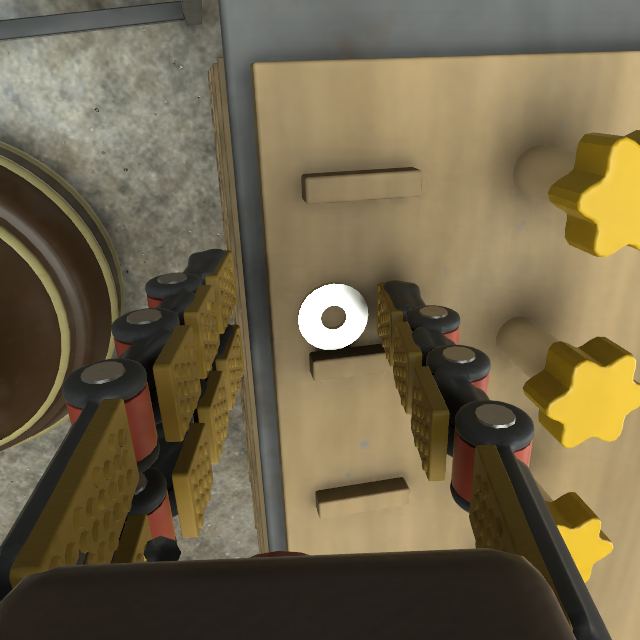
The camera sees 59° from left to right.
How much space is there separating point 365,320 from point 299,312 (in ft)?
0.076

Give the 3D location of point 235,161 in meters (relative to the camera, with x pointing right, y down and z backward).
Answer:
(-0.027, -0.050, -0.176)

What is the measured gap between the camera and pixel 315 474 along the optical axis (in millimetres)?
214

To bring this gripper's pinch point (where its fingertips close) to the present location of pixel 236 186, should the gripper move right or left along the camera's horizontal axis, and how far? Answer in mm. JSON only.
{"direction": "left", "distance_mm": 23}

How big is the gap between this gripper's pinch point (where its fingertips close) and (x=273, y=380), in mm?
43

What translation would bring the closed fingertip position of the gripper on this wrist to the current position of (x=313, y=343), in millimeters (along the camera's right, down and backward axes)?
(1, 3, -21)

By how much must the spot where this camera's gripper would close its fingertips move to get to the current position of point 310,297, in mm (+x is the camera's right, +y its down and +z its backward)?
(0, -12, -14)

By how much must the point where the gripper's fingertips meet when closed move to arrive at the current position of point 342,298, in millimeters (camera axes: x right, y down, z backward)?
(11, -12, -17)

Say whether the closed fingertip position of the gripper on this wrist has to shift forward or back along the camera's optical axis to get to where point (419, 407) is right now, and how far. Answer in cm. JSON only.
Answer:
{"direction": "back", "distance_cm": 4.4}

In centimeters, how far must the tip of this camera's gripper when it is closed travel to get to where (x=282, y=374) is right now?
3.1

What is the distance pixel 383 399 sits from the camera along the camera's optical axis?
207 mm

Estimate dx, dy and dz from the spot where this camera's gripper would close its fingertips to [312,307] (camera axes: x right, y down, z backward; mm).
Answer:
(1, -9, -16)

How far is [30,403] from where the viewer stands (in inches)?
34.02

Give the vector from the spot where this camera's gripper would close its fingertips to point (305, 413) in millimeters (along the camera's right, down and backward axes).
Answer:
(-2, 29, -34)

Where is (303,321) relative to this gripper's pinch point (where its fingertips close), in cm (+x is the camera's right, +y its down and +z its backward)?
(-0.2, -0.4, -1.7)

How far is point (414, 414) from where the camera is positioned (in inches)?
5.20

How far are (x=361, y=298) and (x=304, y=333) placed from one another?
22mm

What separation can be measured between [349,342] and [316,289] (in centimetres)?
2.3

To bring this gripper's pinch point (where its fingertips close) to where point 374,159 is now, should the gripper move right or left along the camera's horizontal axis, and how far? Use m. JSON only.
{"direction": "right", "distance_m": 0.020}

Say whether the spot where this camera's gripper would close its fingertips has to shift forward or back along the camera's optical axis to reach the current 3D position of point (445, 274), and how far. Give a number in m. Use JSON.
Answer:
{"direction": "forward", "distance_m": 0.023}
